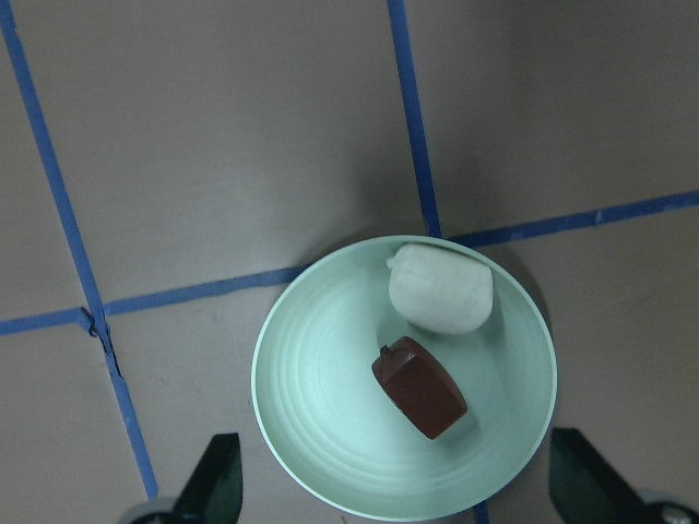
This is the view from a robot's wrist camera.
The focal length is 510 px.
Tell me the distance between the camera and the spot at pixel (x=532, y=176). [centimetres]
roughly 32.7 centimetres
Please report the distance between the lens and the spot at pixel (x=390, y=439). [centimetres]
roughly 36.2 centimetres
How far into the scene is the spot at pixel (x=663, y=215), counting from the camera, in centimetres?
roughly 33.0 centimetres
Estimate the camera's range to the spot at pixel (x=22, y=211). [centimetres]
roughly 34.0 centimetres
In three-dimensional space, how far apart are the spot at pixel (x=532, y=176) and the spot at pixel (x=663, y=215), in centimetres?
roughly 9.0 centimetres
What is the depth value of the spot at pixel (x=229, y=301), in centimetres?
roughly 35.0 centimetres
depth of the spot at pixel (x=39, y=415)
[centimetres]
roughly 37.1 centimetres
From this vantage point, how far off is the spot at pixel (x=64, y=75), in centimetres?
roughly 32.2 centimetres
